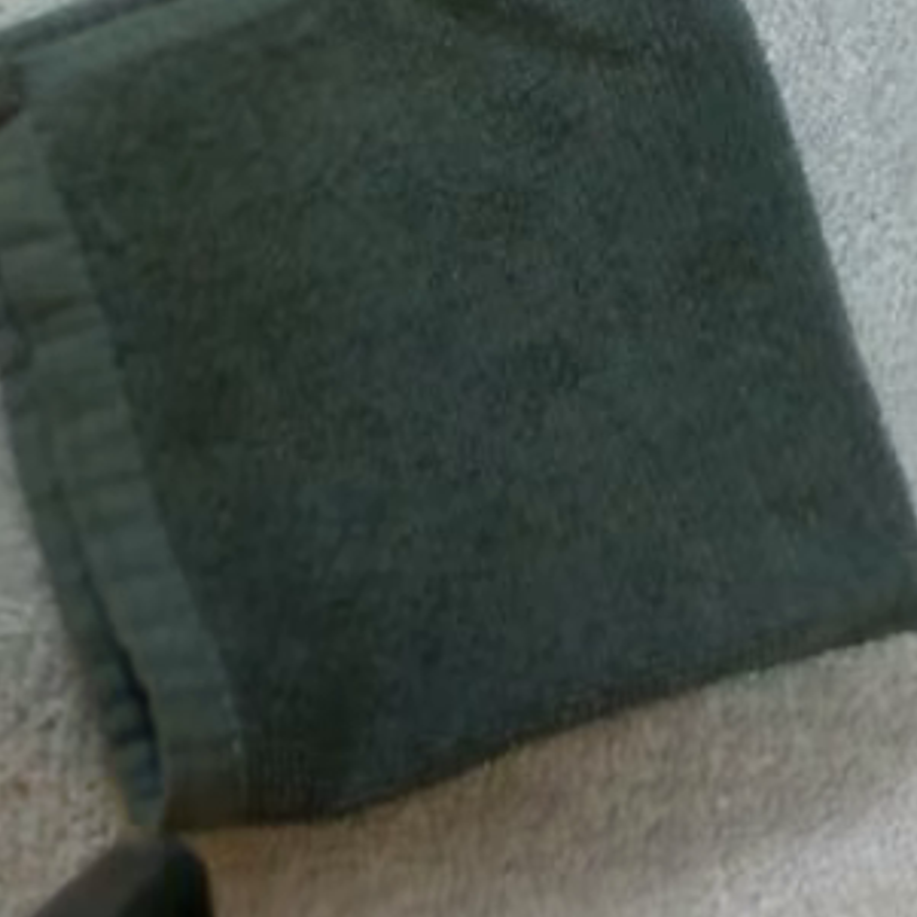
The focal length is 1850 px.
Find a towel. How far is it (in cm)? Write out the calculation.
Position in the image: (443, 418)
Edges: (18, 465), (808, 206)
Span in the image = √((808 - 18)² + (465 - 206)²) = 831 px
Physical span ≈ 14.0 cm
Depth = focal length · physical span / span in the image = 1850 · 14.0 / 831 = 31.2 cm
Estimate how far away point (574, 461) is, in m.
0.311
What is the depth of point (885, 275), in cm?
32.9
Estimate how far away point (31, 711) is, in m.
0.324
